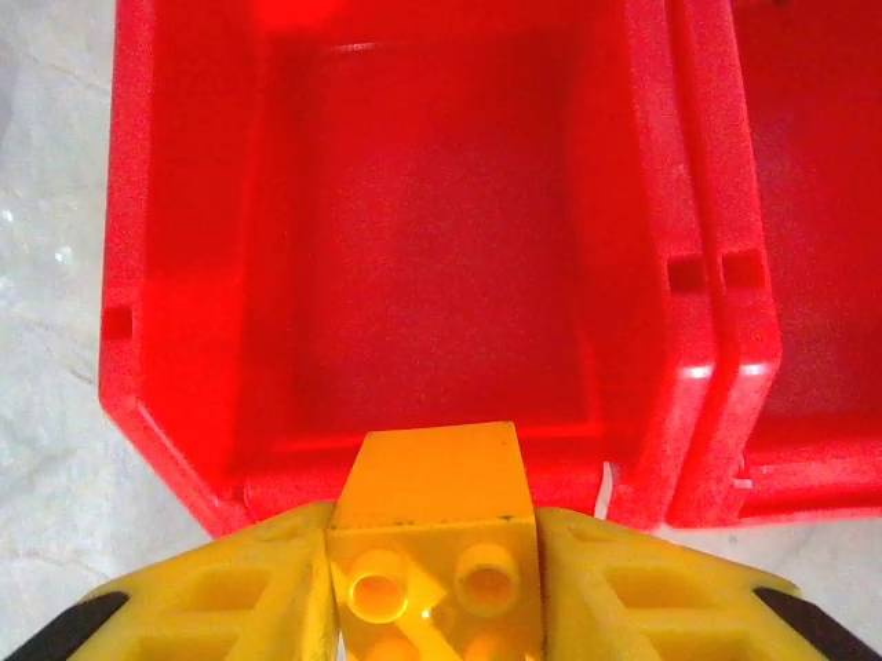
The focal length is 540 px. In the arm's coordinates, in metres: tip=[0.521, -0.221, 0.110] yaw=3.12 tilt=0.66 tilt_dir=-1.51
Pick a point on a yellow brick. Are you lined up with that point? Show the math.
Yellow brick: pixel (433, 558)
Spot straight below the gripper: (437, 536)
Offset right in the picture ≈ 0.000 m
Offset up in the picture ≈ -0.001 m
Picture right, in the arm's axes = (cos(yaw), sin(yaw)) = (cos(3.12), sin(3.12)) = (-1.000, 0.022)
Picture up, in the arm's axes = (-sin(yaw), cos(yaw)) = (-0.022, -1.000)
Move = offset right × picture right + offset up × picture up = 0.000 × (-1.000, 0.022) + (-0.001) × (-0.022, -1.000) = (0.000, 0.001) m
New position = tip + move = (0.521, -0.221) + (0.000, 0.001) = (0.521, -0.220) m
Distance to move = √(0.000² + 0.001²) = 0.001 m
Lined up (within 0.02 m)? 0.001 < 0.02, so yes
